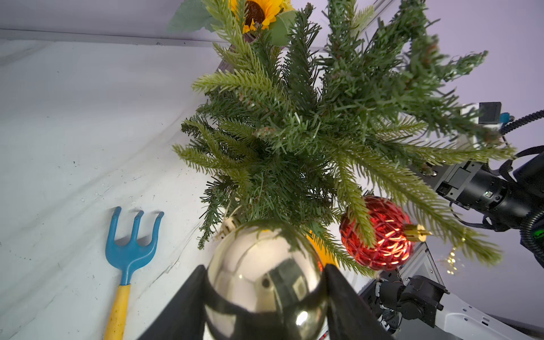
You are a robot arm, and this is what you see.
What's the spacing between the jaw tips and the shiny silver-gold ball located at 259,253, in cm? Digits only.
2.9
